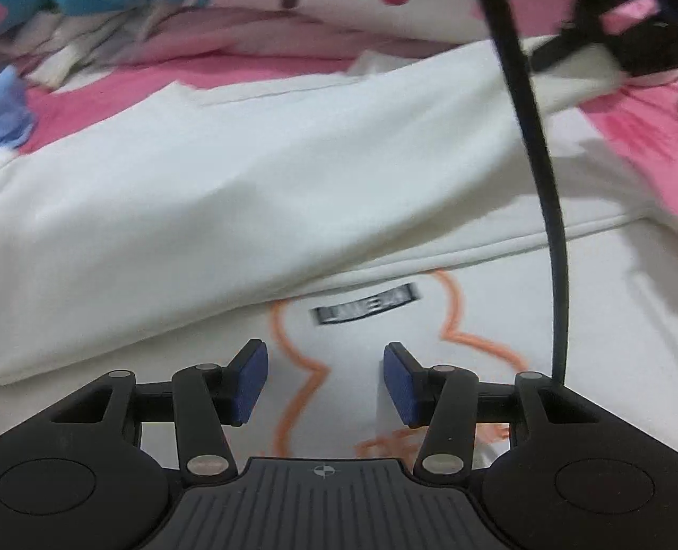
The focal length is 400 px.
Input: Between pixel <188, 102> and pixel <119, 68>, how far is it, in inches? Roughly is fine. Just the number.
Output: 6
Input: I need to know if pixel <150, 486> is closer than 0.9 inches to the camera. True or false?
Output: False.
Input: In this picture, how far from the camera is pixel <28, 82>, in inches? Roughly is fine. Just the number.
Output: 13
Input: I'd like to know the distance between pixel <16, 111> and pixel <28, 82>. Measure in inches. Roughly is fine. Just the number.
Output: 6
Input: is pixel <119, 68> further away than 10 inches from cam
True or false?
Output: True.
